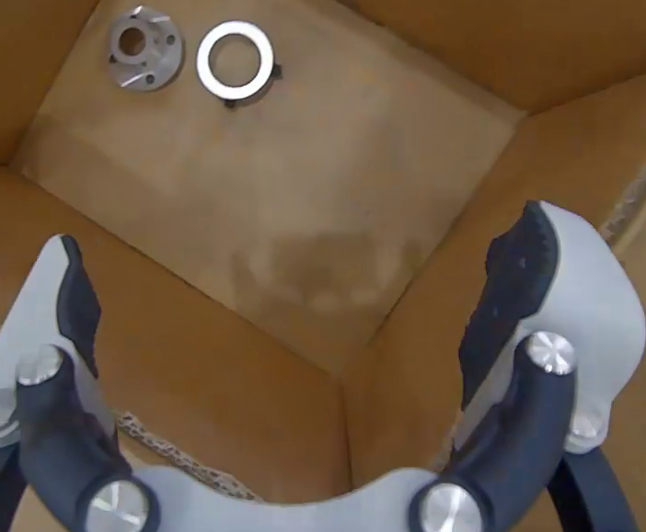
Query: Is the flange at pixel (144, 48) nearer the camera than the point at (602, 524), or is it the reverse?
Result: the point at (602, 524)
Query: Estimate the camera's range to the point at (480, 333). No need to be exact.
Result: 0.10 meters
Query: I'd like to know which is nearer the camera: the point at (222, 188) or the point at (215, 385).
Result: the point at (215, 385)
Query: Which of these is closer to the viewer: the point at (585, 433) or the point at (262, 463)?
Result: the point at (585, 433)
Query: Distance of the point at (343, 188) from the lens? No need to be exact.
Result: 0.29 meters
